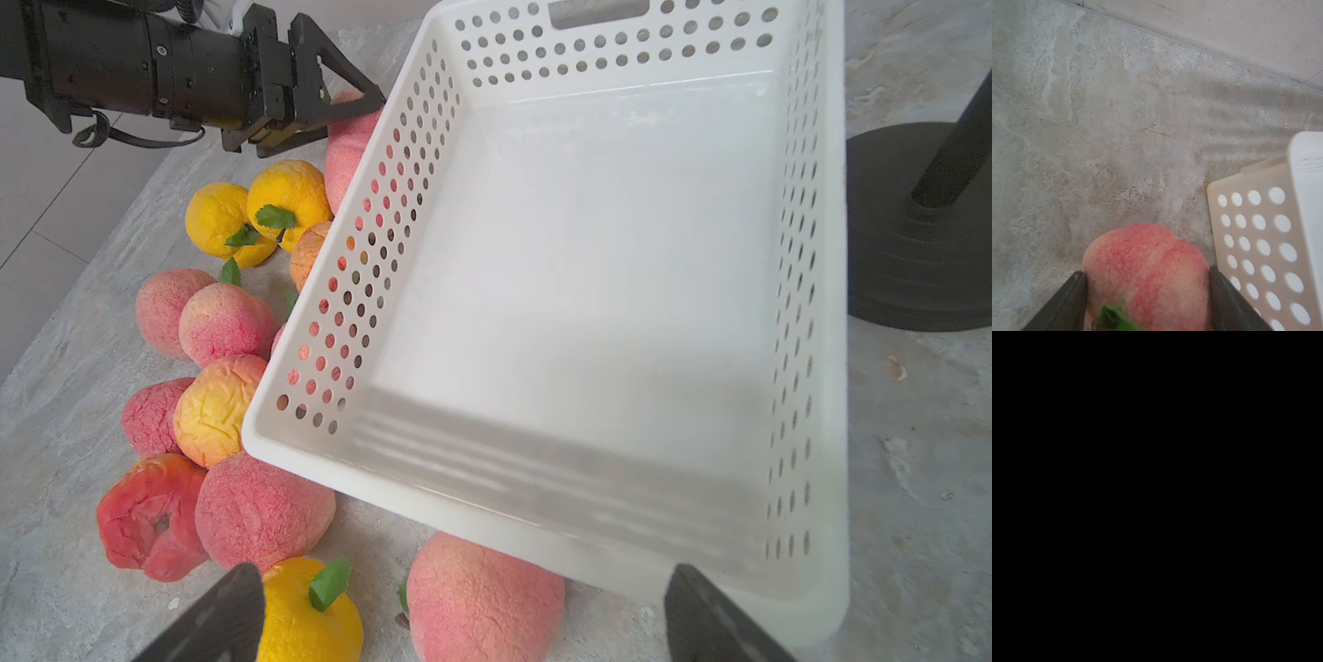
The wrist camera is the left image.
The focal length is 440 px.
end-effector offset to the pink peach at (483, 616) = Right 0.8 centimetres, down 8.9 centimetres, forward 4.9 centimetres.
